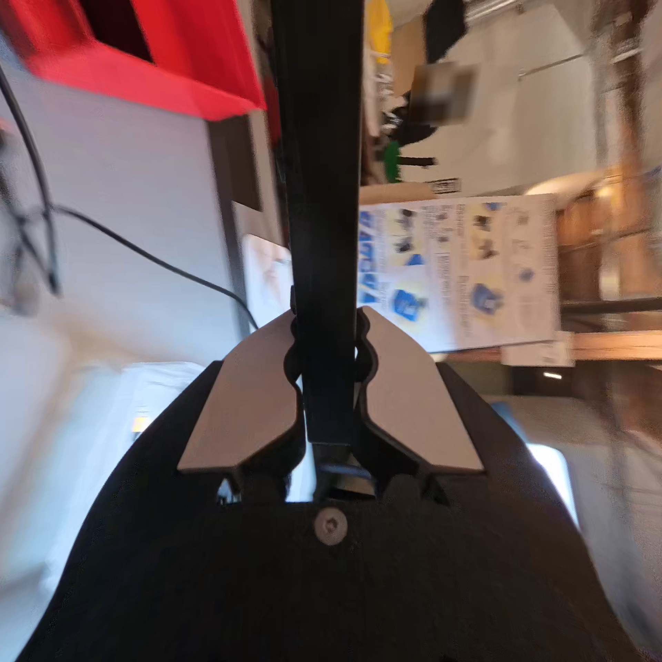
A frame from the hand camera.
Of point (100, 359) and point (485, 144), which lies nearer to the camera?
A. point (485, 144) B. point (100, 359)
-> B. point (100, 359)
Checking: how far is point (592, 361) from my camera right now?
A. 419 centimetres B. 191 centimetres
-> A. 419 centimetres
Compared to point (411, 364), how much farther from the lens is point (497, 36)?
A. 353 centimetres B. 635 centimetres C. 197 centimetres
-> A. 353 centimetres
